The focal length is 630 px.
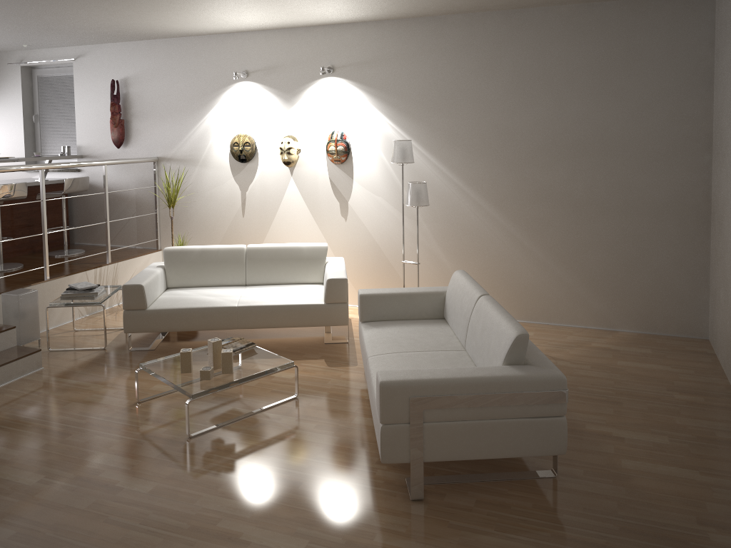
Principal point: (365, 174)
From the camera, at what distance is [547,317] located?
558 centimetres

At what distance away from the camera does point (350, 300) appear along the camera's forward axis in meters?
6.27

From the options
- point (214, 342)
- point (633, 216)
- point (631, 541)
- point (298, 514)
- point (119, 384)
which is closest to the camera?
point (631, 541)

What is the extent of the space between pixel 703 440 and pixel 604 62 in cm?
302

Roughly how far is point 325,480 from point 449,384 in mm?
836

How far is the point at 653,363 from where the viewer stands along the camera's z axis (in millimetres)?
4614

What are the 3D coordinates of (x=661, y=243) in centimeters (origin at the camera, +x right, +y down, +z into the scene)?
(246, 58, 521)

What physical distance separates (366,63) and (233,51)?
1514mm

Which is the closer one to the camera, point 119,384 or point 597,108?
point 119,384

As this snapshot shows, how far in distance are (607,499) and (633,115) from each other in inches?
128

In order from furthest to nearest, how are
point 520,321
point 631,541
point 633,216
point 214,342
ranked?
point 520,321 > point 633,216 > point 214,342 > point 631,541

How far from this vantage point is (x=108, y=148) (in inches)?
286

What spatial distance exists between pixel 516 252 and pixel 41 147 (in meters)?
5.92

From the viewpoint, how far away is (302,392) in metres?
4.19

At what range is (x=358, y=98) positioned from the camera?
6096 millimetres

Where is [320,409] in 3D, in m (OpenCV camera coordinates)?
(-0.28, 1.48, 3.92)

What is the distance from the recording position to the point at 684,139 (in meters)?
5.09

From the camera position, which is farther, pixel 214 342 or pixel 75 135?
pixel 75 135

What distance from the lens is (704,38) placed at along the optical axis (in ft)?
16.4

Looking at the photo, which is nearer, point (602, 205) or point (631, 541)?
point (631, 541)

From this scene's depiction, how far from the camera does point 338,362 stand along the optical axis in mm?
4739

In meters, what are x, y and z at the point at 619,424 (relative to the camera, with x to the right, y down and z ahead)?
(1.49, 1.47, 3.67)

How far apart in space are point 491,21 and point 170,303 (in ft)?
12.0
